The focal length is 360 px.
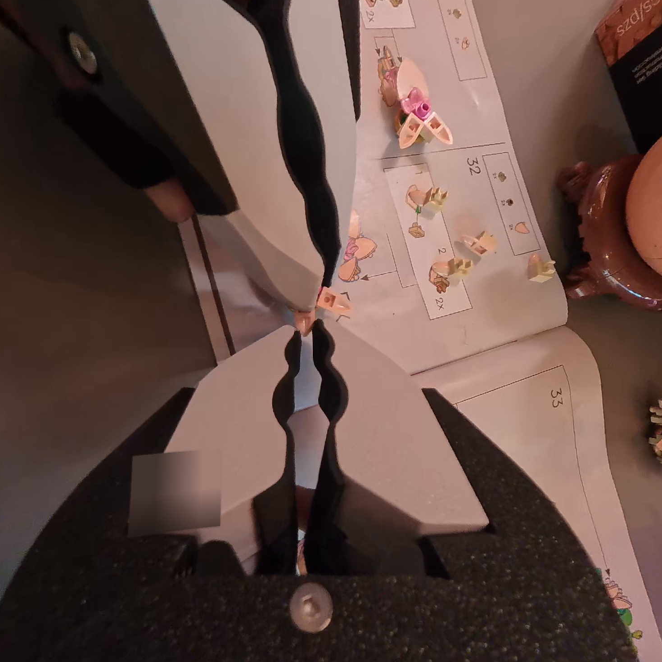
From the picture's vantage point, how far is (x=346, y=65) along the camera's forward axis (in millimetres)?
118

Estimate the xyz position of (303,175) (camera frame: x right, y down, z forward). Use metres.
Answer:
(-0.010, -0.050, 0.122)

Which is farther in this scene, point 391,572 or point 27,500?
point 27,500

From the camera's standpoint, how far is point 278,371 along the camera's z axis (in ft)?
0.323

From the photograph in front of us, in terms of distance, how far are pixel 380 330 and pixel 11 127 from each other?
6.29 inches

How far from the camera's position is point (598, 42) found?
0.790 feet

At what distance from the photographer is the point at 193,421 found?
0.081 m

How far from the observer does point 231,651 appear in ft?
0.136

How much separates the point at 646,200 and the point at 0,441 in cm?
26.4

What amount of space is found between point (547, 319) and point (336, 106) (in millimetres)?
148

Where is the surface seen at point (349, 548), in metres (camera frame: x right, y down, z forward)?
(0.007, 0.086, 0.137)

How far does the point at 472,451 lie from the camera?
7.7cm

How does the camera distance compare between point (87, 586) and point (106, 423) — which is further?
point (106, 423)

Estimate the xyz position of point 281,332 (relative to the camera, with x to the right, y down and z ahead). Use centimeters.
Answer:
(-1.6, 0.1, 11.6)

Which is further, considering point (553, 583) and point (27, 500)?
point (27, 500)

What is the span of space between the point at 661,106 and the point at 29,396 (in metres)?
0.339

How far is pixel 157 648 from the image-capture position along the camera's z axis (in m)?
0.041

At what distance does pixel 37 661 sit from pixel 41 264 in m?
0.126

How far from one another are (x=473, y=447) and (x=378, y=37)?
0.202 m

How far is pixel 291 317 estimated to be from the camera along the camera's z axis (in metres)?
0.152

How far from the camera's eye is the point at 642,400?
0.207 metres
